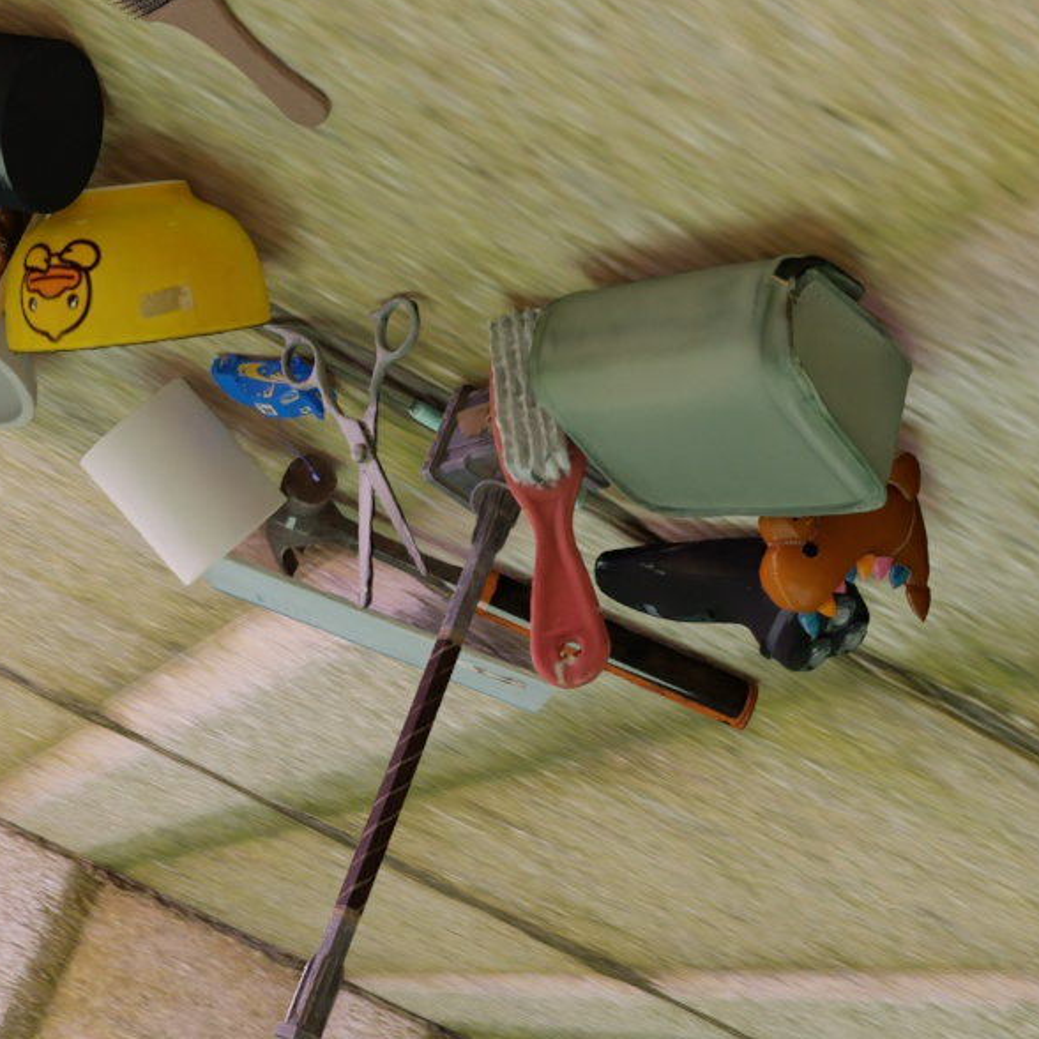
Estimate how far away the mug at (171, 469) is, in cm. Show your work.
Opposite edges: (127, 415), (239, 544)
Physical size parallel to the image plane ≈ 9.6 cm
Size in pixels = √((239 - 127)² + (544 - 415)²) = 171 px
Focal length ≈ 1620 px
Distance = focal length · physical size / size in pixels = 1620 · 9.6 / 171 = 90.9 cm
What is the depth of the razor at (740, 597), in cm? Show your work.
Opposite edges: (602, 552), (855, 649)
Physical size parallel to the image plane ≈ 13.7 cm
Size in pixels = √((855 - 602)² + (649 - 552)²) = 271 px
Distance = focal length · physical size / size in pixels = 1620 · 13.7 / 271 = 81.9 cm
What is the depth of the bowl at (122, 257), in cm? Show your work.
Opposite edges: (4, 289), (259, 260)
Physical size parallel to the image plane ≈ 11.4 cm
Size in pixels = √((259 - 4)² + (289 - 260)²) = 257 px
Distance = focal length · physical size / size in pixels = 1620 · 11.4 / 257 = 71.9 cm
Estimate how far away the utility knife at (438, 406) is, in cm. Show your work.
Opposite edges: (336, 346), (606, 484)
Physical size parallel to the image plane ≈ 15.4 cm
Size in pixels = √((606 - 336)² + (484 - 346)²) = 303 px
Distance = focal length · physical size / size in pixels = 1620 · 15.4 / 303 = 82.3 cm
